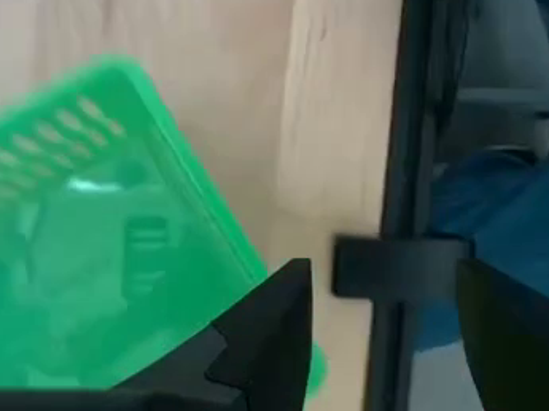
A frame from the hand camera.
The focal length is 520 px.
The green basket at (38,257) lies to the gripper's left.
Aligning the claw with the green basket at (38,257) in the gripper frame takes 12cm to the left and 3cm down.
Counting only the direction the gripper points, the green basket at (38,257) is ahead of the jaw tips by 7cm.
